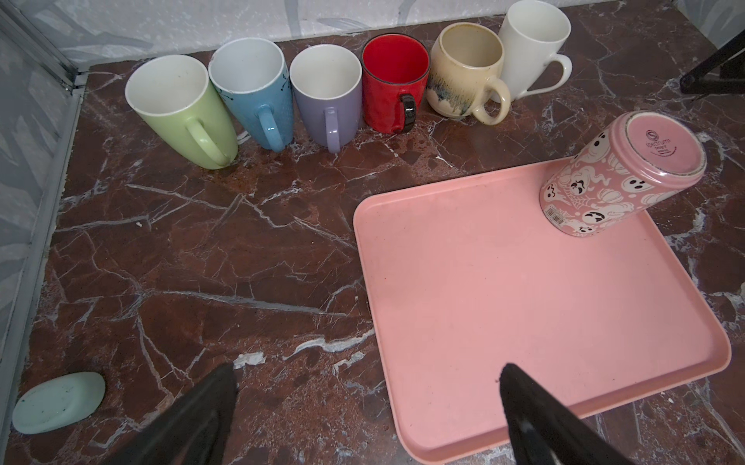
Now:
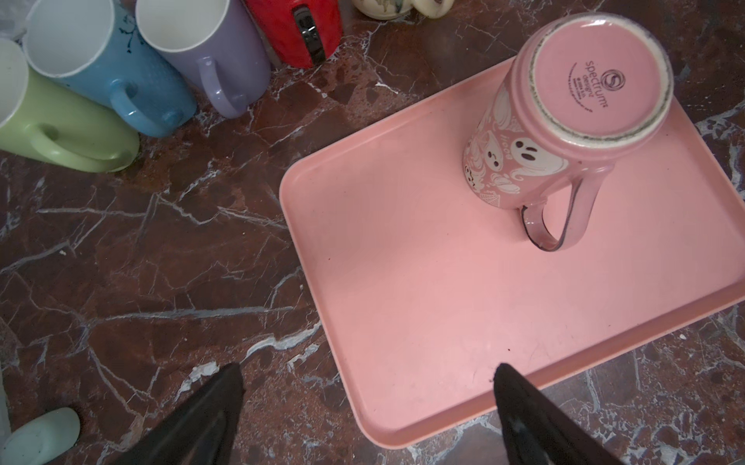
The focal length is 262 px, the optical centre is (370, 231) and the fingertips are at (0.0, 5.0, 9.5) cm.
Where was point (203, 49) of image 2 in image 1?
[333, 102]
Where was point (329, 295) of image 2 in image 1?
[382, 309]
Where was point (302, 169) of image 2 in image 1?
[373, 203]
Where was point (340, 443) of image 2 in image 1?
[372, 456]
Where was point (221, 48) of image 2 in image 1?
[344, 104]
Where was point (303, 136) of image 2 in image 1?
[375, 179]
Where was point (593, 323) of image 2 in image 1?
[600, 375]
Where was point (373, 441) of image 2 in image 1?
[410, 454]
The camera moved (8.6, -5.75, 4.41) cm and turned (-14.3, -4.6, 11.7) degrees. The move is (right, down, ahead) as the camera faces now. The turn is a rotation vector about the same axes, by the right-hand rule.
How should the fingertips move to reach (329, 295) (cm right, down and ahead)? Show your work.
In image 1: (382, 309)
Lens distortion: small
Corrected for the turn = (382, 309) rotated by (14.3, 4.6, -11.7) degrees = (411, 236)
Parallax in x = 411 - 329 = 82 px
Pixels from centre = 411 - 370 = 41 px
Depth = (focal length · move right - pixels from centre · move ahead) / parallax = (262 · 8.6 - 41 · 4.41) / 82 = (2253.2 - 180.81) / 82 = 2072.39 / 82 = 25.3 cm
Right of the camera ≈ -4.0 cm
Down from the camera ≈ 5.8 cm
Offset = (right, down, depth) - fingertips = (-4.0, 5.8, 25.3) - (0.0, 5.0, 9.5) = (-4.0, 0.8, 15.8) cm
Between the fingers? no
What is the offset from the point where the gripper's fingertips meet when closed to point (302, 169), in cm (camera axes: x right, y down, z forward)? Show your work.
In image 1: (373, 203)
Lens distortion: small
Corrected for the turn = (373, 203) rotated by (14.3, 4.6, -11.7) degrees = (382, 132)
Parallax in x = 382 - 302 = 80 px
Pixels from centre = 382 - 370 = 12 px
Depth = (focal length · move right - pixels from centre · move ahead) / parallax = (262 · 8.6 - 12 · 4.41) / 80 = (2253.2 - 52.92) / 80 = 2200.28 / 80 = 27.5 cm
Right of the camera ≈ -7.2 cm
Down from the camera ≈ -6.1 cm
Offset = (right, down, depth) - fingertips = (-7.2, -6.1, 27.5) - (0.0, 5.0, 9.5) = (-7.2, -11.1, 18.0) cm
Between the fingers? no
